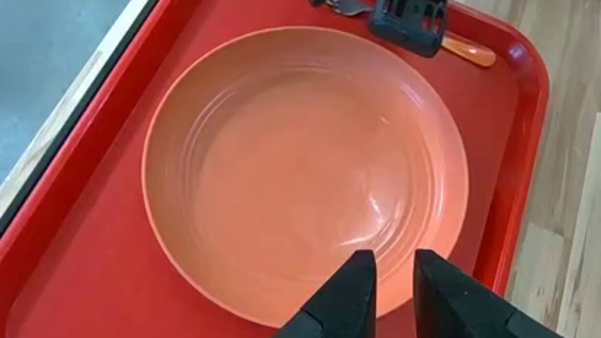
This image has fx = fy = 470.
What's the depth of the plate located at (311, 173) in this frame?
~397 millimetres
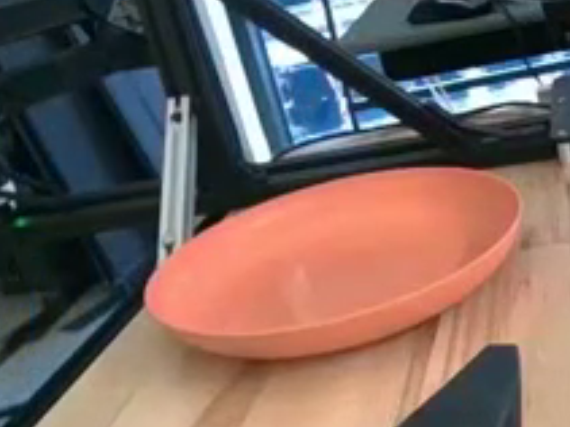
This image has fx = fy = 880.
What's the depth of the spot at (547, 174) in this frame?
~699 millimetres
